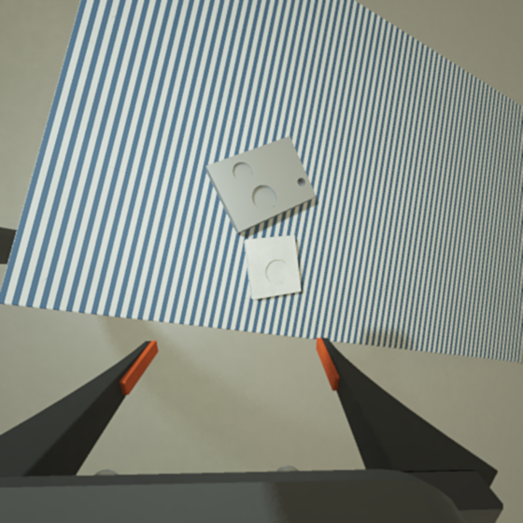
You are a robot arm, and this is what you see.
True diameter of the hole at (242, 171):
2.8 centimeters
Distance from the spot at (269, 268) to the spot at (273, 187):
11.7 centimeters
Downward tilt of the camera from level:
75°
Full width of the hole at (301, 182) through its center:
1.3 centimeters
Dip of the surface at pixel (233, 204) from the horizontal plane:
1°
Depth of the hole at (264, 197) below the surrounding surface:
0.6 centimeters
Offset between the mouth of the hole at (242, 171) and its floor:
0.4 centimeters
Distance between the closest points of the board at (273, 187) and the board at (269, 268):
1.3 centimeters
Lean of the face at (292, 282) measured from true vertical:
89°
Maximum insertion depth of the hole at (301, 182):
1.1 centimeters
